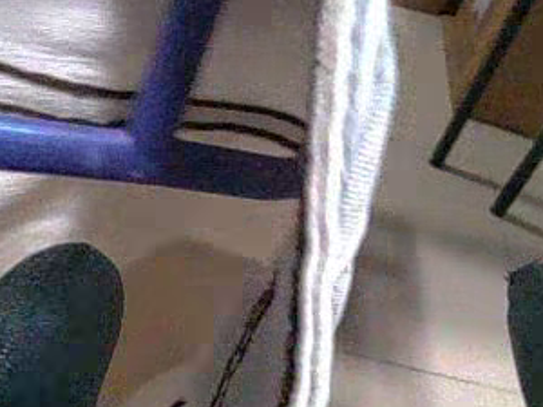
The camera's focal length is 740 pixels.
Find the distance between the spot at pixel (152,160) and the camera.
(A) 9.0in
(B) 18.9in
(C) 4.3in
(C) 4.3in
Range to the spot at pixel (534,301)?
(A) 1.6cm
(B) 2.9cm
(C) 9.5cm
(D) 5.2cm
(C) 9.5cm
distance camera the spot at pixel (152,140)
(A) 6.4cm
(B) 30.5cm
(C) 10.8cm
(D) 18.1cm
(C) 10.8cm
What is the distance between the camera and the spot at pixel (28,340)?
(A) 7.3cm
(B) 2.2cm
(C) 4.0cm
(A) 7.3cm
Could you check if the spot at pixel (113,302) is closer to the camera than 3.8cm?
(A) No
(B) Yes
(A) No
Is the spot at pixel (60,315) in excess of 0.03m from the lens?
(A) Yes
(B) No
(A) Yes
